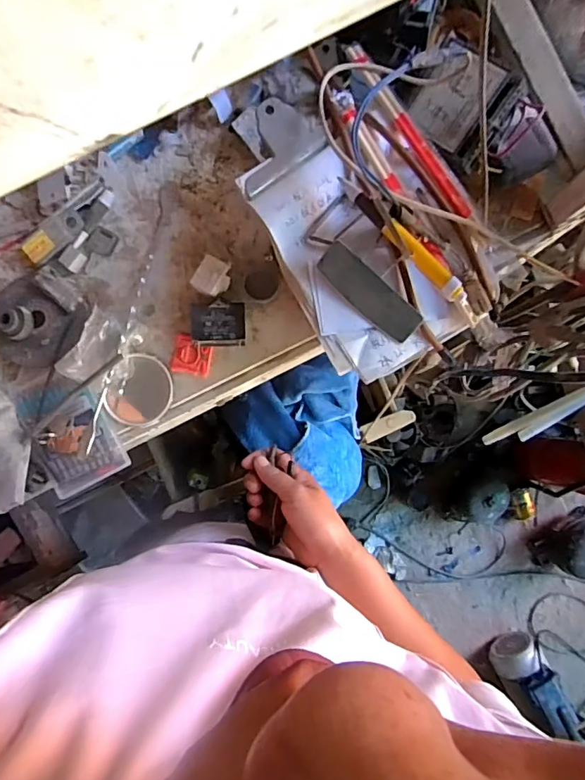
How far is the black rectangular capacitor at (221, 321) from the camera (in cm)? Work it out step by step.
Edge pixels: (190, 324), (245, 324)
Actual span ≈ 4.9 cm
Span in pixels = 245 - 190 = 55 px
Focal length ≈ 500 px
Depth = focal length * actual span / span in pixels = 500 * 4.9 / 55 = 44.5 cm
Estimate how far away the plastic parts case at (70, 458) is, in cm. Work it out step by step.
Edge pixels: (35, 387), (82, 493)
Actual span ≈ 10.2 cm
Span in pixels = sqrt((82 - 35)^2 + (493 - 387)^2) = 116 px
Depth = focal length * actual span / span in pixels = 500 * 10.2 / 116 = 44.0 cm
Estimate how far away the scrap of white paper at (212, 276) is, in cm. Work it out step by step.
Edge pixels: (221, 259), (204, 295)
Actual span ≈ 3.5 cm
Span in pixels = sqrt((221 - 204)^2 + (295 - 259)^2) = 40 px
Depth = focal length * actual span / span in pixels = 500 * 3.5 / 40 = 43.8 cm
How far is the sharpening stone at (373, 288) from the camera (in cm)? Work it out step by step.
Edge pixels: (323, 254), (411, 334)
Actual span ≈ 9.1 cm
Span in pixels = sqrt((411 - 323)^2 + (334 - 254)^2) = 119 px
Depth = focal length * actual span / span in pixels = 500 * 9.1 / 119 = 38.2 cm
